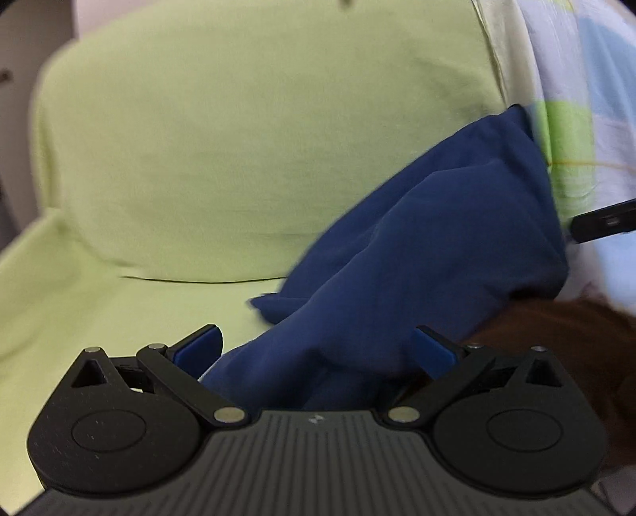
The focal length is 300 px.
depth at the spot at pixel (225, 190): 41.2 cm
the spot at pixel (184, 176) compared to the spot at pixel (551, 255), nearer: The spot at pixel (551, 255)
3D distance between the spot at pixel (308, 76) and the spot at pixel (456, 46): 18.9 cm
range to the spot at pixel (169, 268): 50.1 cm
